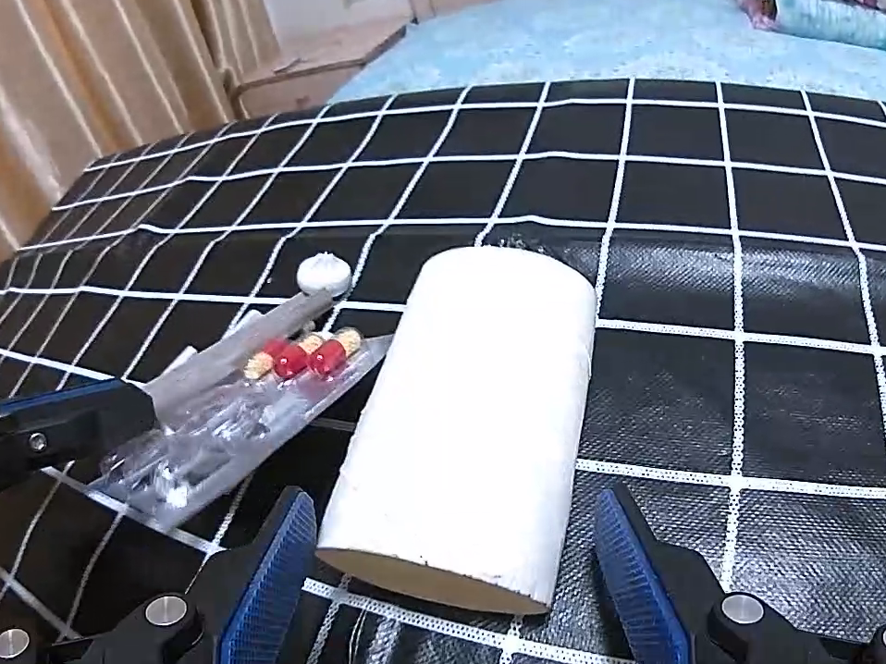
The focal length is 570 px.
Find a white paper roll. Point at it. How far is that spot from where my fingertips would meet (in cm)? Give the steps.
Where the fingertips would meet: pixel (469, 519), depth: about 12.9 cm
White paper roll: pixel (453, 491), depth: about 11.9 cm
Ahead = object depth - fingertip depth = 11.9 - 12.9 = -1.0 cm
Right of the fingertips: about -0.3 cm
Down from the fingertips: about -0.9 cm
Straight-line distance = sqrt(ahead^2 + right^2 + down^2) = sqrt((-1.0)^2 + (-0.3)^2 + (-0.9)^2) = 1.4 cm
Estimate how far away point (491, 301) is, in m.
0.155
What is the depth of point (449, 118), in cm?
29.6
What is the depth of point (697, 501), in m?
0.135
